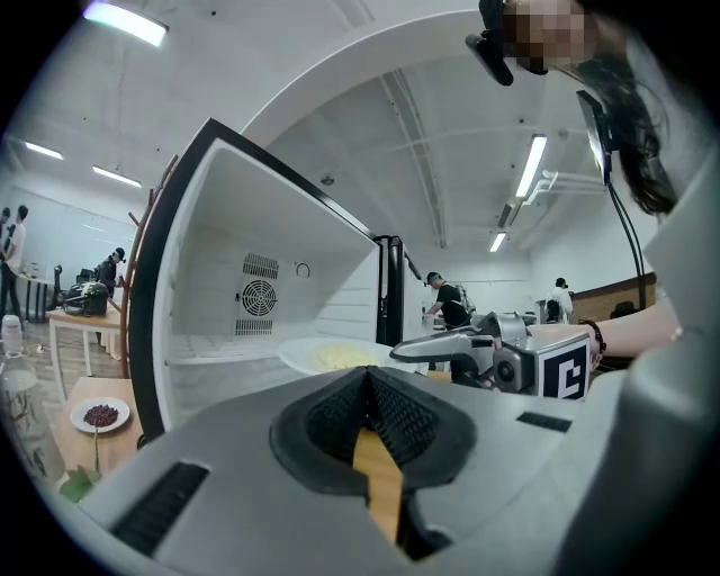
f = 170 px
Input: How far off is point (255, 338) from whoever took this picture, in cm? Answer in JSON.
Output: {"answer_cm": 34.1}
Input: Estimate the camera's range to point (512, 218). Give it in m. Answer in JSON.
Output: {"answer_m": 2.511}
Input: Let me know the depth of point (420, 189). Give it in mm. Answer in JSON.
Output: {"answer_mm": 2880}
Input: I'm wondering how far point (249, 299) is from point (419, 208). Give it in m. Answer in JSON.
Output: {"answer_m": 3.901}
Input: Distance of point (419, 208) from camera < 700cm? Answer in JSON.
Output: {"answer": true}
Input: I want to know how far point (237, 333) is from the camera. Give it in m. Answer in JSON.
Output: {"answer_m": 0.307}
